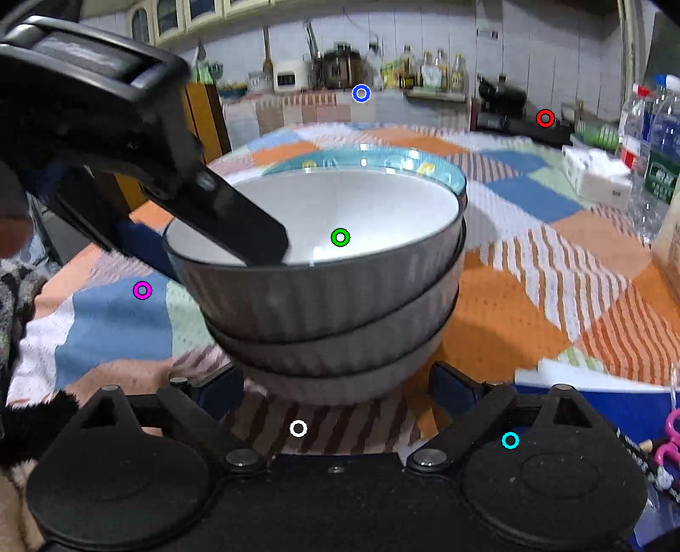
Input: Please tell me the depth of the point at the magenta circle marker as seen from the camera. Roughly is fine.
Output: 248 mm
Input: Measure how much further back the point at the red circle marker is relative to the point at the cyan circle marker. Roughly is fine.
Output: 1210 mm
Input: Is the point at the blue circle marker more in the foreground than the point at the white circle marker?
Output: No
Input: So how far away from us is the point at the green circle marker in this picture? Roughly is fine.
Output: 165 mm
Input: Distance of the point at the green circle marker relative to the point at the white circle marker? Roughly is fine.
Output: 100 mm
